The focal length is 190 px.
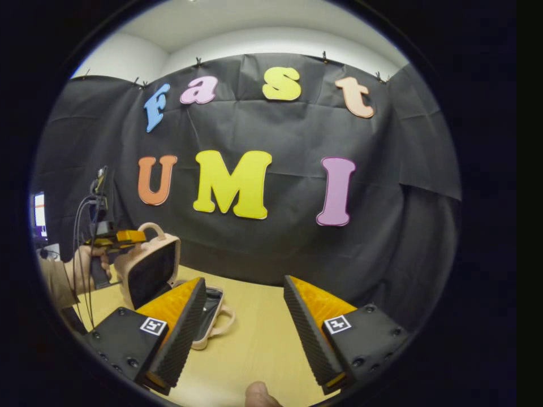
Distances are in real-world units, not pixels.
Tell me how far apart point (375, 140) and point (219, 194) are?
764mm

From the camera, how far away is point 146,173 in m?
0.854

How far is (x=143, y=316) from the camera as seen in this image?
6.0 cm

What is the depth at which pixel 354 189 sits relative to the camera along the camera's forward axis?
740 millimetres

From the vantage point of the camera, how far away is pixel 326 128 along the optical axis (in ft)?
2.376

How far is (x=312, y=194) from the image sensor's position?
2.471ft

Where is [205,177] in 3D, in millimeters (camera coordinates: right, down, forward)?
(-290, -140, 793)

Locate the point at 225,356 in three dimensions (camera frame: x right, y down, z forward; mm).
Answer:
(-108, 507, 349)

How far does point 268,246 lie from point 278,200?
23.1cm

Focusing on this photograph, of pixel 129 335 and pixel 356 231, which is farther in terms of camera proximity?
pixel 356 231

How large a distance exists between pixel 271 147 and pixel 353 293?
35.05 inches

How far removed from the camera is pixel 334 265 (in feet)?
2.567

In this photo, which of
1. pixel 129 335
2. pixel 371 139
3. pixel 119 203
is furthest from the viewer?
pixel 119 203

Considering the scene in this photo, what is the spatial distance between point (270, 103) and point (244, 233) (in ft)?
2.243

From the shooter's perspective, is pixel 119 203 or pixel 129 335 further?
pixel 119 203

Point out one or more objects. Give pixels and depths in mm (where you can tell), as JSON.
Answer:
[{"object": "small beige suitcase", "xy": [211, 316], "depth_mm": 492}, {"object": "table", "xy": [245, 345], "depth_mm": 420}, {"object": "lit screen", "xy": [39, 212]}]

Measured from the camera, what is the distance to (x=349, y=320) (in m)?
0.070

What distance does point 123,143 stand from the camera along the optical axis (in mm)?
895
